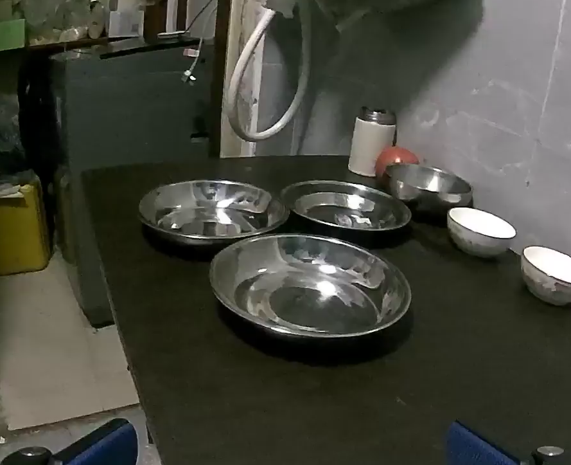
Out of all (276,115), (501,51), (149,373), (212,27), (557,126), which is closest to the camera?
(149,373)

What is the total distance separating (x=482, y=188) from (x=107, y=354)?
1205 mm

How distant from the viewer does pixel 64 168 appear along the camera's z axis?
1.279 meters

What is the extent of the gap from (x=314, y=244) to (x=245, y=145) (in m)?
0.652

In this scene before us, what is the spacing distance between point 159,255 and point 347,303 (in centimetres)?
19.1

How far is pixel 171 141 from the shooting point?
52.36 inches

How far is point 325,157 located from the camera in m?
0.841

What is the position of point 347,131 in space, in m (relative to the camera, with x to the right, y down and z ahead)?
(0.117, -0.194, 0.904)

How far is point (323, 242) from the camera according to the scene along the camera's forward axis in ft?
1.520

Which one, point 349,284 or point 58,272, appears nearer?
point 349,284

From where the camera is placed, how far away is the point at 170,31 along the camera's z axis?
1887mm

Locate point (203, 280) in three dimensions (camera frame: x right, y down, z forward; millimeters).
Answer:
(-74, 43, 430)

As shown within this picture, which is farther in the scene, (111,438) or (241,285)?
(241,285)

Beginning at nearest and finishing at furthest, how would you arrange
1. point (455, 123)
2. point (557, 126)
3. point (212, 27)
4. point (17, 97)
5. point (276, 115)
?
point (557, 126), point (455, 123), point (276, 115), point (212, 27), point (17, 97)

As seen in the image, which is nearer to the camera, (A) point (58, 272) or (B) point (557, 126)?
(B) point (557, 126)

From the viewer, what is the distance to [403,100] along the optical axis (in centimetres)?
75.6

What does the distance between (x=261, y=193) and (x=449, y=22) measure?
38.6 centimetres

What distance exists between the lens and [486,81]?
1.958 feet

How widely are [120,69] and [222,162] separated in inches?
24.78

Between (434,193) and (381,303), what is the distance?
0.244 m

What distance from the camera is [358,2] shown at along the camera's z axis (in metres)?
0.649

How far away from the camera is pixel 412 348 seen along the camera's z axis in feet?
1.214

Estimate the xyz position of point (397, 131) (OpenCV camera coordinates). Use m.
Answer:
(0.185, -0.171, 0.778)
